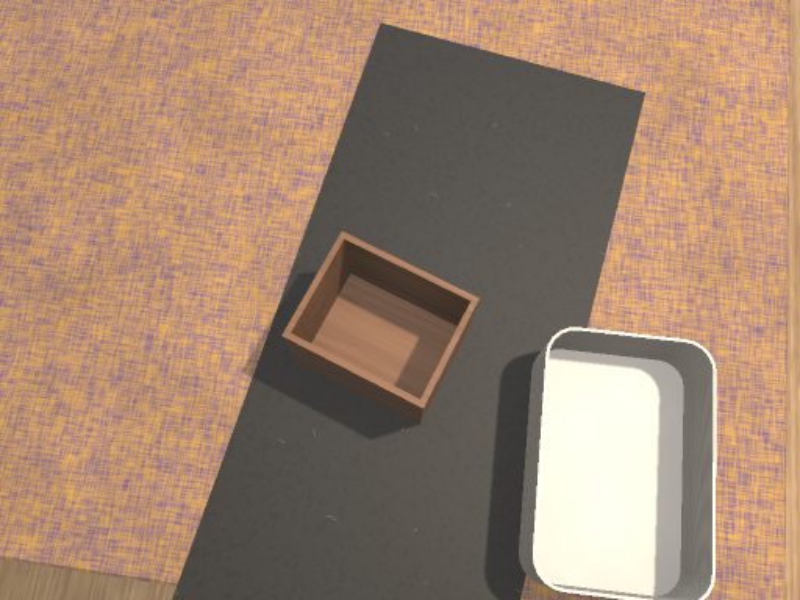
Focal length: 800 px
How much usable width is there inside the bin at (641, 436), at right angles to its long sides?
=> ~10.0 cm
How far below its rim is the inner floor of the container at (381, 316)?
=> ~6.8 cm
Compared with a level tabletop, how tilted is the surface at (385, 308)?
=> ~0°
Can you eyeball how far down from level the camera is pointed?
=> ~74°
